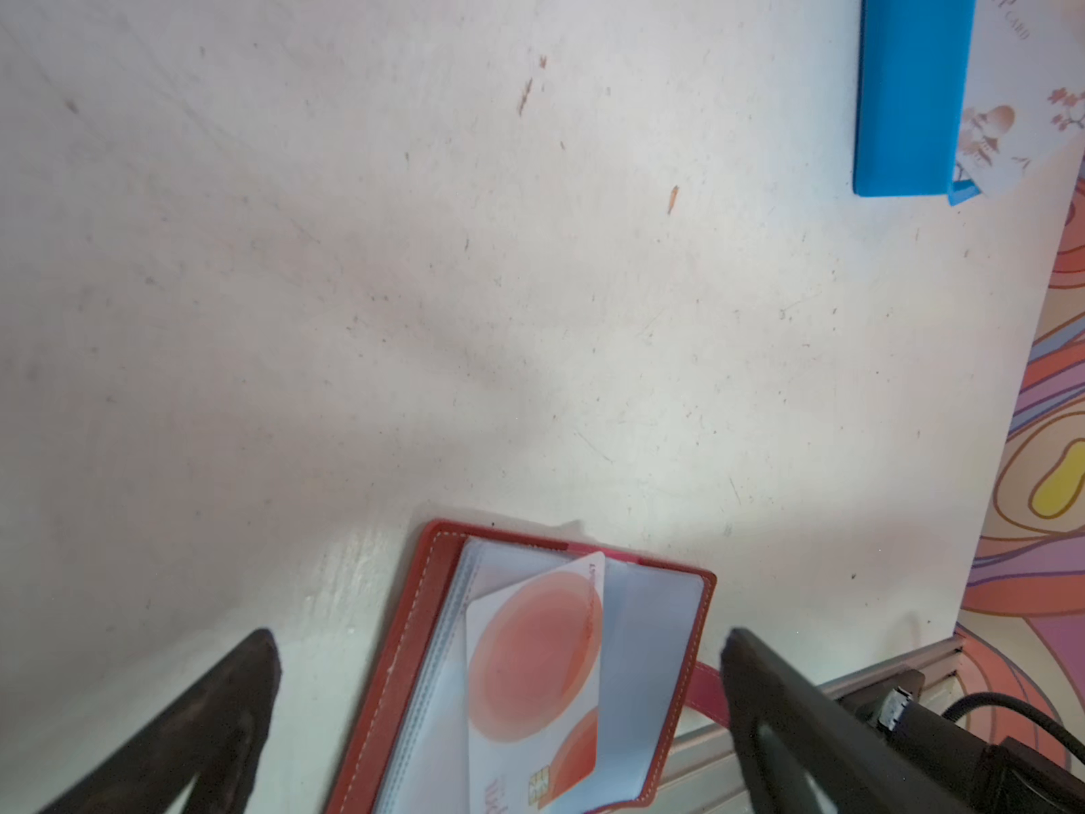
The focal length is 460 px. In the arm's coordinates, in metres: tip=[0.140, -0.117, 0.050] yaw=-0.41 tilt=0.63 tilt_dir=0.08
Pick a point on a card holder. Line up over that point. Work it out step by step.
Card holder: at (430, 635)
Going straight down, the gripper lands at: (423, 577)
Error right in the picture ≈ 0.001 m
Error up in the picture ≈ -0.016 m
Picture right, in the arm's axes = (cos(yaw), sin(yaw)) = (cos(-0.41), sin(-0.41)) = (0.917, -0.399)
Picture up, in the arm's axes = (-sin(yaw), cos(yaw)) = (0.399, 0.917)
Move = error right * picture right + error up * picture up = 0.001 * (0.917, -0.399) + (-0.016) * (0.399, 0.917) = (-0.005, -0.015) m
Goal = tip + move = (0.140, -0.117) + (-0.005, -0.015) = (0.135, -0.132) m
Length of the move = sqrt((-0.005)^2 + (-0.015)^2) = 0.016 m
Lined up to begin with (within 0.02 m)? 0.016 < 0.02, so yes
